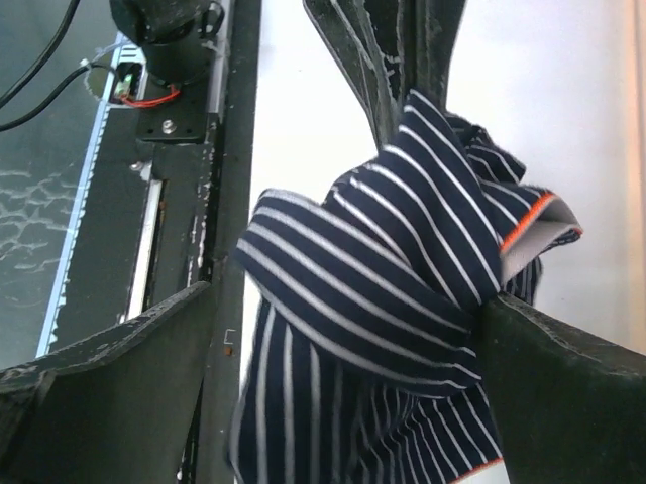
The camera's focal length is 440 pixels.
Prompt: Which is nearer to us in this shot, point [538, 118] or point [305, 222]?
Response: Closer: point [305, 222]

Prompt: In the actual world, point [0, 62] is how far from point [104, 36]?
Response: I'd say 11.5 cm.

Prompt: need distance point [514, 437] to point [538, 118]
Response: The distance is about 48.6 cm.

Prompt: Work out whether point [410, 157] or point [104, 36] is the more distant one.
Response: The more distant is point [104, 36].

Prompt: Please tell me whether point [514, 437] or point [632, 85] is farther from the camera.
Response: Point [632, 85] is more distant.

Prompt: I want to know how far point [0, 62] is from the camera.
Response: Point [0, 62] sits about 51.3 cm away.

